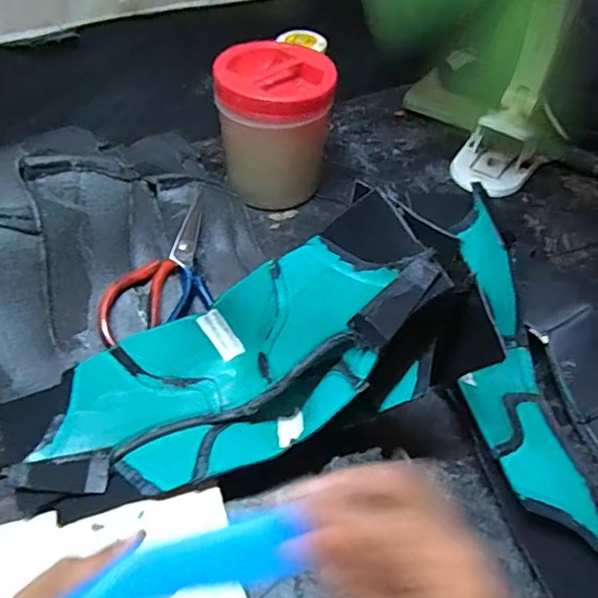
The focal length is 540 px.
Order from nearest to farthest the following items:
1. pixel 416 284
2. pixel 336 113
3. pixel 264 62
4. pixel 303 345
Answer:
pixel 416 284
pixel 303 345
pixel 264 62
pixel 336 113

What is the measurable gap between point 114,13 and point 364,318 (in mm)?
467

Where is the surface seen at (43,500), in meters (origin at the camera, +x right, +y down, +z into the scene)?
(-0.176, 0.139, 0.364)

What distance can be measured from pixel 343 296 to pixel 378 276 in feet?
0.098

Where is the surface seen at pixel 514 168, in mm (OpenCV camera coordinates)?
(256, -156, 669)

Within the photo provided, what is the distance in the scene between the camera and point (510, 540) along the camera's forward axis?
0.391m

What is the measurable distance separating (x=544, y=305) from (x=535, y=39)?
0.290 m

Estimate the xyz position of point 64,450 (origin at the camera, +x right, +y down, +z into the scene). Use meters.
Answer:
(-0.168, 0.109, 0.380)

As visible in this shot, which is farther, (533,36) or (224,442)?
(533,36)

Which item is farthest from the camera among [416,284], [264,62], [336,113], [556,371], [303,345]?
[336,113]

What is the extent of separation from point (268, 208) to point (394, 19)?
0.231 metres

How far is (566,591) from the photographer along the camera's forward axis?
0.368 m

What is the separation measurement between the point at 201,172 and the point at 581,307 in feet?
1.431

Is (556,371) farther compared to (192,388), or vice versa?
(556,371)

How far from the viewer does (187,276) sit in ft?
1.613

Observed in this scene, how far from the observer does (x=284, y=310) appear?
0.394 meters

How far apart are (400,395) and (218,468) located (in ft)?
0.450

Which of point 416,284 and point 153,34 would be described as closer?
point 416,284

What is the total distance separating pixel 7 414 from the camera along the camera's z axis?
388 millimetres

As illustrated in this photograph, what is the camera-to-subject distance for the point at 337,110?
0.768 metres

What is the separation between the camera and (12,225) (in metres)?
0.416

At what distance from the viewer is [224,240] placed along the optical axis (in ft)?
1.811

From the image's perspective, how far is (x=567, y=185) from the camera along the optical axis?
66.8 cm
